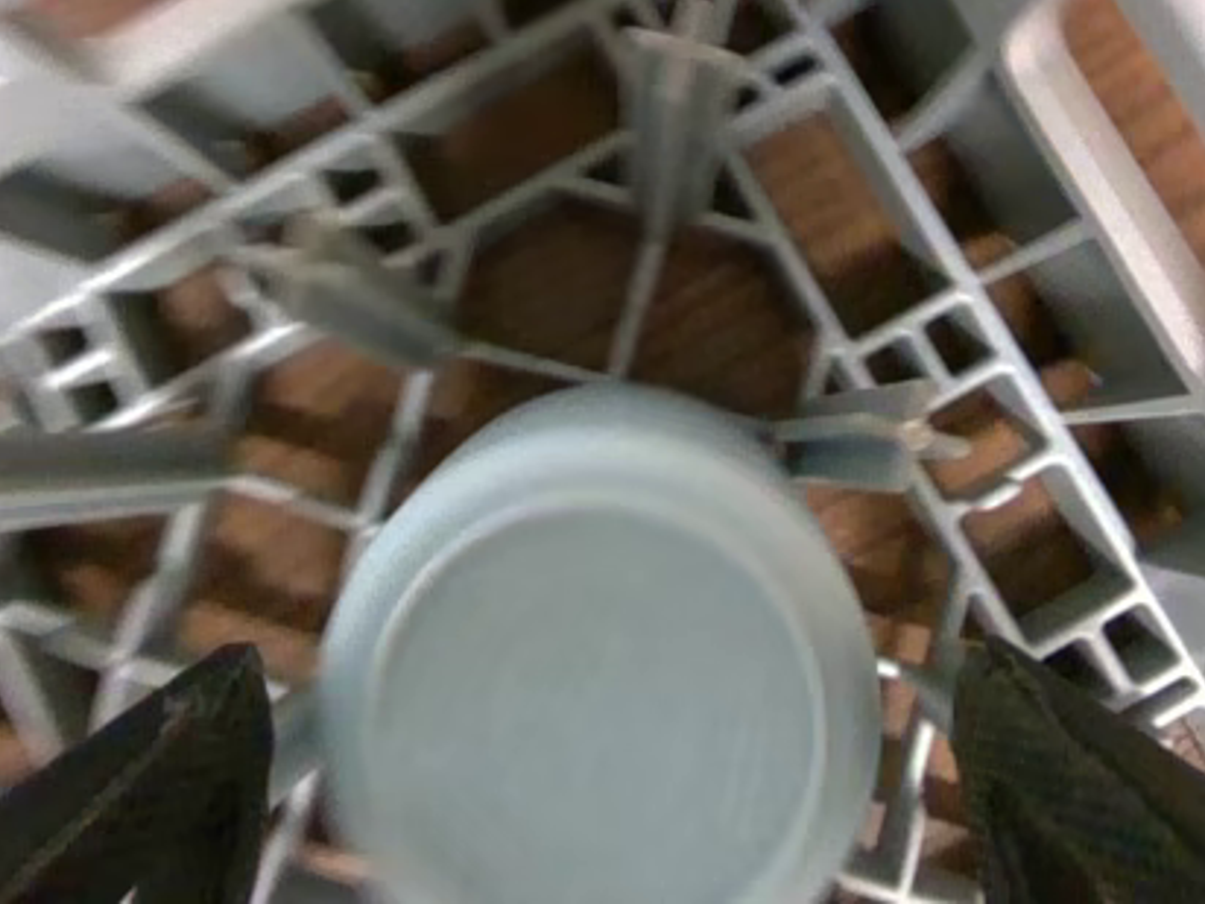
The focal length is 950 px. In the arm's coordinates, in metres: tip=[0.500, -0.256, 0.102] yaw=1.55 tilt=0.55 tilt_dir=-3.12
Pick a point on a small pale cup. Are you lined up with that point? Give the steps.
Small pale cup: at (598, 642)
Where the gripper would land: (609, 722)
Gap right in the picture ≈ 0.000 m
Gap up in the picture ≈ 0.009 m
Picture right, in the arm's axes = (cos(yaw), sin(yaw)) = (cos(1.55), sin(1.55)) = (0.021, 1.000)
Picture up, in the arm's axes = (-sin(yaw), cos(yaw)) = (-1.000, 0.021)
Move = gap right * picture right + gap up * picture up = 0.000 * (0.021, 1.000) + 0.009 * (-1.000, 0.021) = (-0.009, 0.000) m
Goal = tip + move = (0.500, -0.256) + (-0.009, 0.000) = (0.491, -0.256) m
Distance to move = sqrt((-0.009)^2 + 0.000^2) = 0.009 m
Lined up (within 0.02 m)? 0.009 < 0.02, so yes
